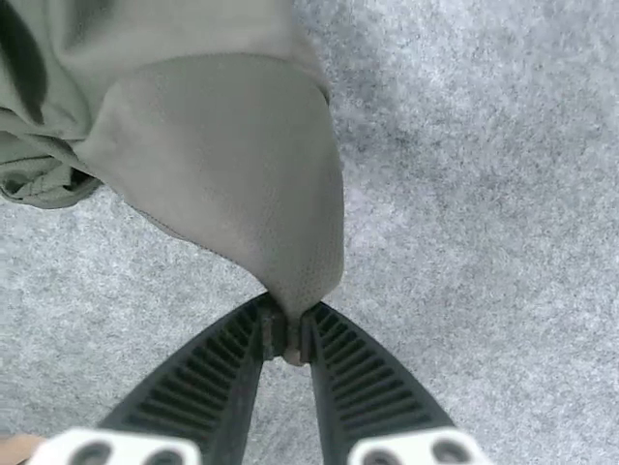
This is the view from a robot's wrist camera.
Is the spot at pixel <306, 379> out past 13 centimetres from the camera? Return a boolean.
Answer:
true
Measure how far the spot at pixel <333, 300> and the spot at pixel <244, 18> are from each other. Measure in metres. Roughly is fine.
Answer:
0.15
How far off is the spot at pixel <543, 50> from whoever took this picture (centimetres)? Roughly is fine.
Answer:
22
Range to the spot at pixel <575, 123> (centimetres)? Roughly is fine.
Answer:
23
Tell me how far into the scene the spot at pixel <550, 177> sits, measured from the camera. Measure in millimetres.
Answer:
241
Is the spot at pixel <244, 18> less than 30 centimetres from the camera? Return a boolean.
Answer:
true
